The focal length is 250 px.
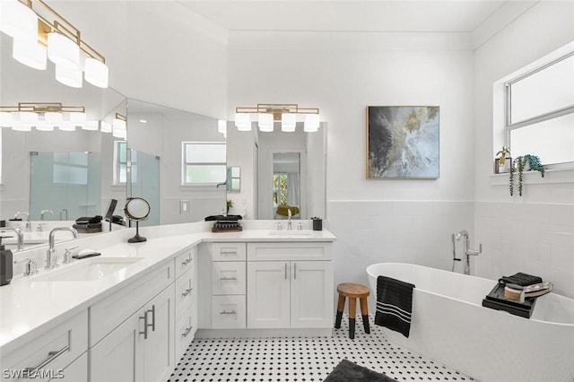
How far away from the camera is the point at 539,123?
2.27 m

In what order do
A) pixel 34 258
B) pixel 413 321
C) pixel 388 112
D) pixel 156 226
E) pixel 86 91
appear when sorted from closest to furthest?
pixel 34 258, pixel 86 91, pixel 413 321, pixel 156 226, pixel 388 112

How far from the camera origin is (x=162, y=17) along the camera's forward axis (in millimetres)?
2451

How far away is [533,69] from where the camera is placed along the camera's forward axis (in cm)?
228

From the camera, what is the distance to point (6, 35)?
1221mm

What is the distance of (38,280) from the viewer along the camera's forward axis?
47.3 inches

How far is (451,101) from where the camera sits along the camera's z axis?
2.87m

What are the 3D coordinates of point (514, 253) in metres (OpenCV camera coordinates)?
(2.08, 0.57, 2.33)

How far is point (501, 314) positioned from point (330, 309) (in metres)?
1.19

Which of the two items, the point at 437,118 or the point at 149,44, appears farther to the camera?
the point at 437,118

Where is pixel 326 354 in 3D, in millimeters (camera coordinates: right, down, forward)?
(319, 1307, 2033)

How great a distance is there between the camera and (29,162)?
131 centimetres

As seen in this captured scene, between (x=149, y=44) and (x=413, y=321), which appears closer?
(x=413, y=321)

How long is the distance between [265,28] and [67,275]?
2.76 m

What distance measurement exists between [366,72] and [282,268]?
231 centimetres

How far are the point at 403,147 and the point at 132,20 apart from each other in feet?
9.62

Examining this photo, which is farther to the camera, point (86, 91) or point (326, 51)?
point (326, 51)

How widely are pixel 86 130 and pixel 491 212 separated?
357cm

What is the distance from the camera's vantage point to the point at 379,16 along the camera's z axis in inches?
101

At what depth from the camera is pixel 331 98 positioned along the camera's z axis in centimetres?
287

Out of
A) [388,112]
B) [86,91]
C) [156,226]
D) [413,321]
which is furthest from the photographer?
[388,112]

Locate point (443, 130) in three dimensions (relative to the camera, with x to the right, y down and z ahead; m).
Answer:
(1.76, -0.68, 2.87)

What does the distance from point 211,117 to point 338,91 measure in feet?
4.71
